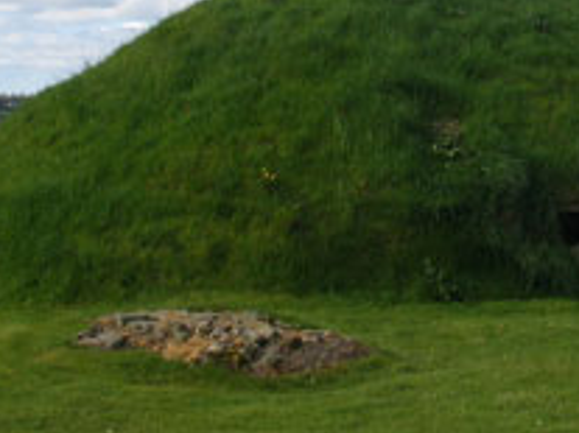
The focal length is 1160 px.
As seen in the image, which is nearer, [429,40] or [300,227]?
[300,227]

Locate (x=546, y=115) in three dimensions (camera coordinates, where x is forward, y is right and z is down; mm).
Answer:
(22018, 4915, -1924)

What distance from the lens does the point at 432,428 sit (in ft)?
37.6

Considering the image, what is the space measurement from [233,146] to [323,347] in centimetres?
802

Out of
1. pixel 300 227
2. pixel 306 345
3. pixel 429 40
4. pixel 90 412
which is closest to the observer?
pixel 90 412

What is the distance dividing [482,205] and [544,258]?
4.59ft

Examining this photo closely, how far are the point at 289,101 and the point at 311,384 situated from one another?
9.94 metres

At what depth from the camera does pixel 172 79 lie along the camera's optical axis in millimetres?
24668

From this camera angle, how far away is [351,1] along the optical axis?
26.4m

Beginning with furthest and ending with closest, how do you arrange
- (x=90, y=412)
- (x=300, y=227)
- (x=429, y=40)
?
(x=429, y=40) > (x=300, y=227) > (x=90, y=412)

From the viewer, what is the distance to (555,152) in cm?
2093

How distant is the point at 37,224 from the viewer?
2136 cm

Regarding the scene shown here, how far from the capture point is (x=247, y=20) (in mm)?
26370

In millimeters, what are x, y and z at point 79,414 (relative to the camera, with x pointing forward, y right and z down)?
(12343, -2190, 2076)

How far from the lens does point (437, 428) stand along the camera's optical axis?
37.6 feet

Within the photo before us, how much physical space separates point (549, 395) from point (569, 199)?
8496mm

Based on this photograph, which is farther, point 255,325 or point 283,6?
point 283,6

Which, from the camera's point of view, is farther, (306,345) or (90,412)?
(306,345)

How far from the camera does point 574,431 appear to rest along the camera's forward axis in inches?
434

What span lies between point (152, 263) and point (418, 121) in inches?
227

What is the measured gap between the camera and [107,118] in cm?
2419

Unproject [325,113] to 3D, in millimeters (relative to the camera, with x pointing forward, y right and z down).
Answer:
(22309, 703, -1990)

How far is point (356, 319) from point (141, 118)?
26.0ft
